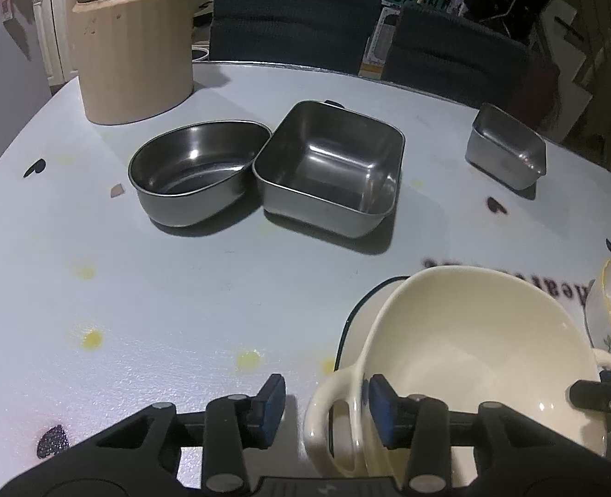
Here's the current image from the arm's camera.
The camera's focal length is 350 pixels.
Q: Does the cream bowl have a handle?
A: Yes, the cream bowl has a handle on its side.
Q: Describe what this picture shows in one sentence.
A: A black gripper is over a pale table that holds a cream bowl, three metal dishes and a tan cylindrical container, with dark chairs behind it.
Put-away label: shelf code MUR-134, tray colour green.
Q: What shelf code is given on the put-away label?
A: The shelf code is MUR-134.
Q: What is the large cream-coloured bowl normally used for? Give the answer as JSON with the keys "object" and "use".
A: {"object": "cream bowl", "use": "holding or serving food such as soup"}
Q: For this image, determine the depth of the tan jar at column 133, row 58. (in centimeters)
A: about 28.1 centimeters
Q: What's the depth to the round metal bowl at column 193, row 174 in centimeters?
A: about 27.4 centimeters
